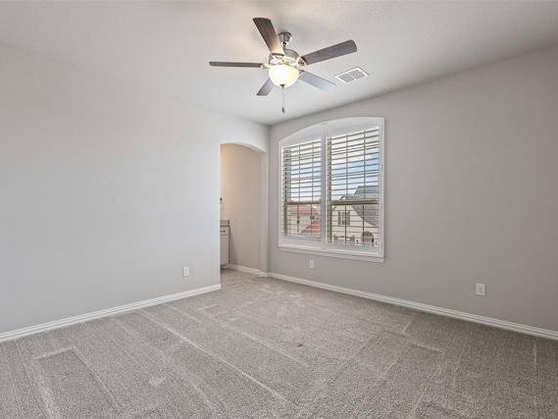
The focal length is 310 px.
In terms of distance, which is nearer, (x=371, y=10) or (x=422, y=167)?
(x=371, y=10)

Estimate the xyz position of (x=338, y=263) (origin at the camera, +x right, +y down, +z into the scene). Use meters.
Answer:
(0.86, 0.78, 4.38)

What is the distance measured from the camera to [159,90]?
12.6 ft

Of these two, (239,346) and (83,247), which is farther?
(83,247)

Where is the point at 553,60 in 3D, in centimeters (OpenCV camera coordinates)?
(251, -136, 277)

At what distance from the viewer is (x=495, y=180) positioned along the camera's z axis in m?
3.08

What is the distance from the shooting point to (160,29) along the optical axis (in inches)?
101

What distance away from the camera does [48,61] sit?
3.04 m

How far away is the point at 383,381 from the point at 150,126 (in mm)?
3647

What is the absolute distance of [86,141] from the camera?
3.28 meters

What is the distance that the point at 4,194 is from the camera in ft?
9.13

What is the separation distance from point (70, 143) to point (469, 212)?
13.9 feet

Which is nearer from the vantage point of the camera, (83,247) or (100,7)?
(100,7)

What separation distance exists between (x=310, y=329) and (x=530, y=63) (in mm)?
3322

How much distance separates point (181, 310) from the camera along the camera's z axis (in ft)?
11.7

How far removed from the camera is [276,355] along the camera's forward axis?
2.50 m

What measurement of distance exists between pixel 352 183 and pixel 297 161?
1106 millimetres

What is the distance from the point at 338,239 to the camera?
4.43m

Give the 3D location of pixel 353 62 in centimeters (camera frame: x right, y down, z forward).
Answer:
(75, -149, 309)

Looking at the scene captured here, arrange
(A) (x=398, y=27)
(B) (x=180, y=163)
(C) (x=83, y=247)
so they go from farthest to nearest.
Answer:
(B) (x=180, y=163) → (C) (x=83, y=247) → (A) (x=398, y=27)

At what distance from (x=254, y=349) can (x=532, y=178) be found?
3.02 m

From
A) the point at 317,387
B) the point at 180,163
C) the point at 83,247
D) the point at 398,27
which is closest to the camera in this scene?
the point at 317,387

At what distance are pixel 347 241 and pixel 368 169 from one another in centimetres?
105
